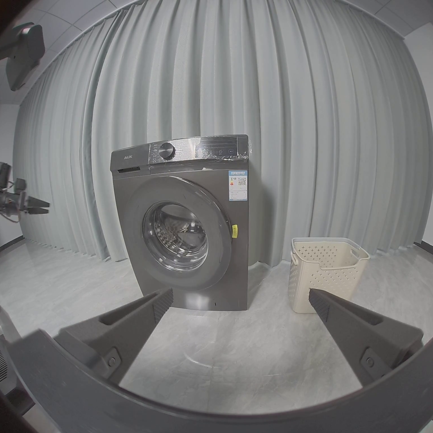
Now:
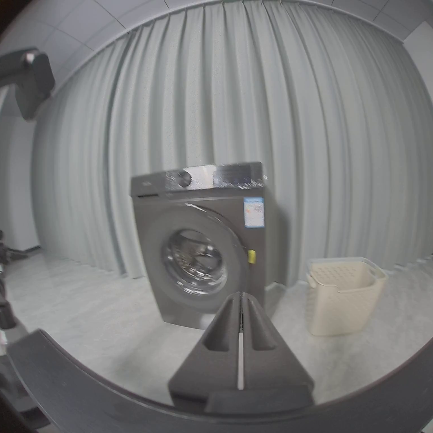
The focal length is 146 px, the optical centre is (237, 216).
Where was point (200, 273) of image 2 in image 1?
[182, 250]
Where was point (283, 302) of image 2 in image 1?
[266, 281]
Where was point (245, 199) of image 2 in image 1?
[230, 172]
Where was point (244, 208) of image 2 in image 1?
[229, 181]
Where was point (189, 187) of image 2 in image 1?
[171, 159]
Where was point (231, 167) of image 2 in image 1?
[216, 138]
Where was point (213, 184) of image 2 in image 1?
[197, 156]
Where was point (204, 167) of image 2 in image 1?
[188, 140]
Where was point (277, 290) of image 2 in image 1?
[260, 269]
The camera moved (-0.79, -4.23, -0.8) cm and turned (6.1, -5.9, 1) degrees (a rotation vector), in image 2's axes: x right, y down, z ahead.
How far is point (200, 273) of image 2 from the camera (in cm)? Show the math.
Match in image 1: (182, 250)
Lens distortion: small
Without the rotation = (182, 250) rotated by (-6.1, 5.9, -1) degrees = (198, 266)
Disparity in y = 266 − 273 = -7 px, too small to triangulate
Depth by eye ≈ 70.2 cm
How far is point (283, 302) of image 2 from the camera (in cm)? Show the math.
Match in image 1: (266, 281)
Lens distortion: too large to triangulate
Depth by eye ≈ 87.9 cm
